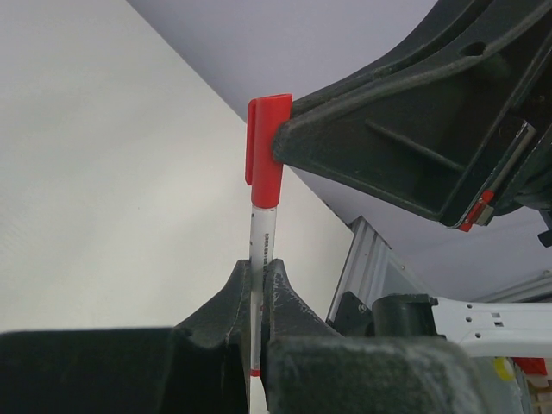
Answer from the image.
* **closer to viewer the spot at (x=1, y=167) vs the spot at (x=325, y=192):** the spot at (x=1, y=167)
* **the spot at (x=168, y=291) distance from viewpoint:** 369mm
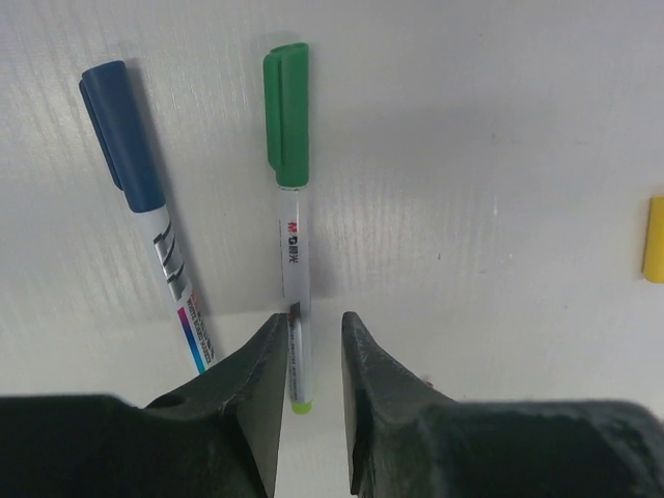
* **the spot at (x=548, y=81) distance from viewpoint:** 140mm
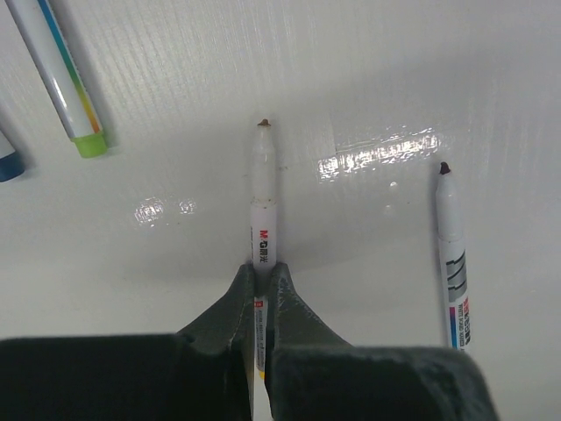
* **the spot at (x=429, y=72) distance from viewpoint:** 109mm
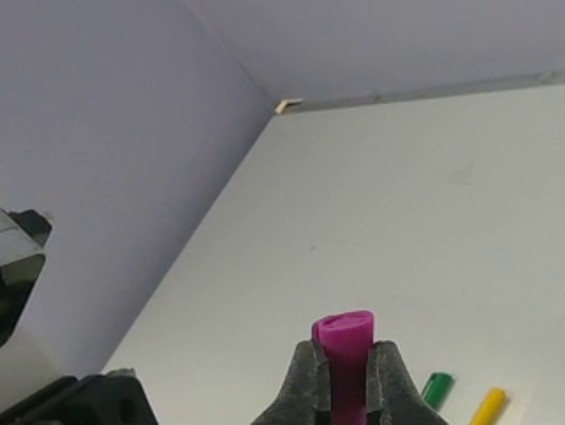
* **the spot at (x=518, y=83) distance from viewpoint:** 720mm
